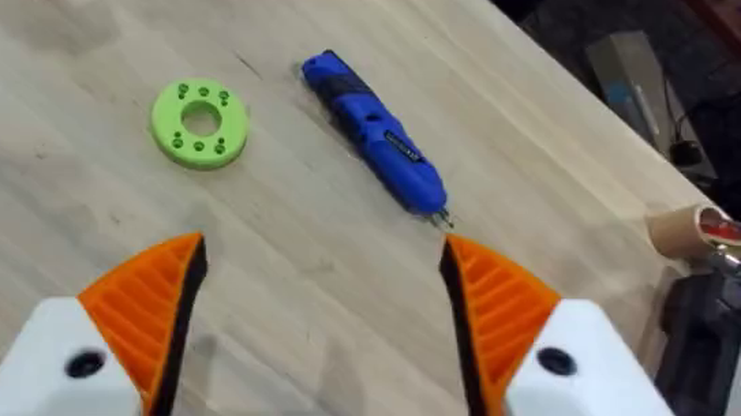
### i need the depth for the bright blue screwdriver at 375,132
497 millimetres.

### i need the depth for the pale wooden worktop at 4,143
437 millimetres.

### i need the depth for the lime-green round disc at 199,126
486 millimetres.

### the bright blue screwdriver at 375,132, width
52 millimetres.

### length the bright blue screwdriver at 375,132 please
223 millimetres.

